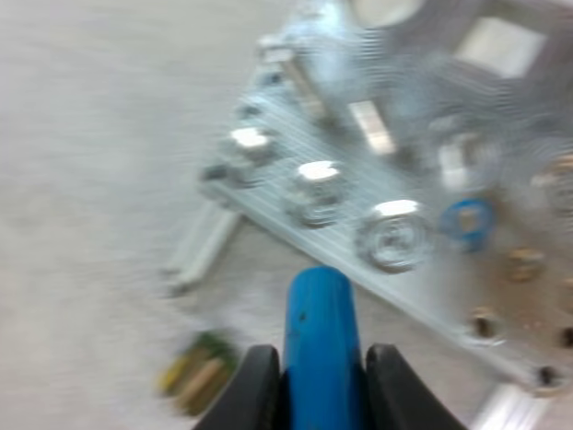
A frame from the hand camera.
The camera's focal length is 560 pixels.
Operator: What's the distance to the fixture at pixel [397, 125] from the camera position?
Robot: Estimated at 0.324 m.
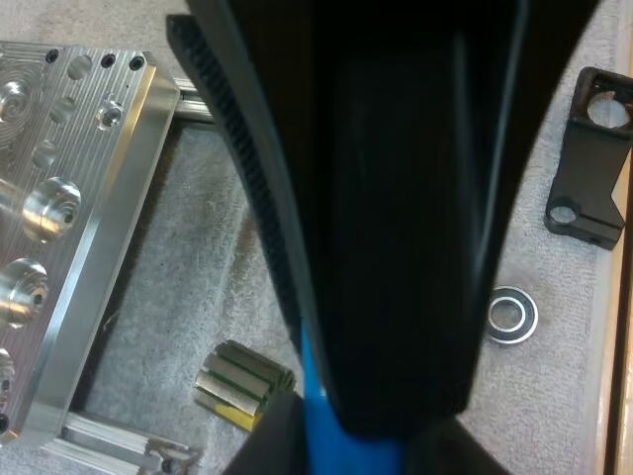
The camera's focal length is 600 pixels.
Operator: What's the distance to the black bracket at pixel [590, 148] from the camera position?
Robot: Estimated at 0.316 m.
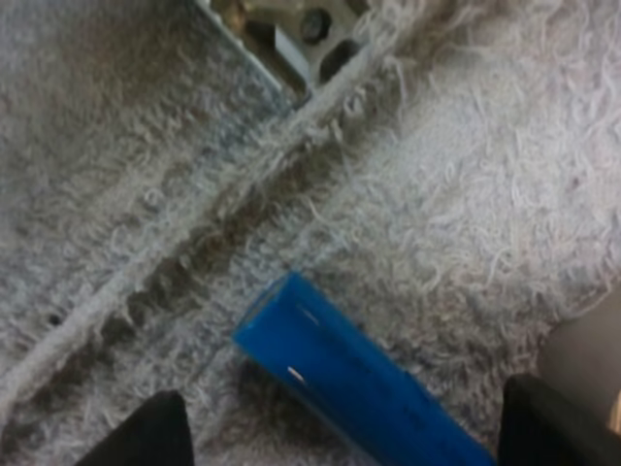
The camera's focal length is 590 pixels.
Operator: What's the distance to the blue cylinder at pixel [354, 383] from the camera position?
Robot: Estimated at 0.107 m.
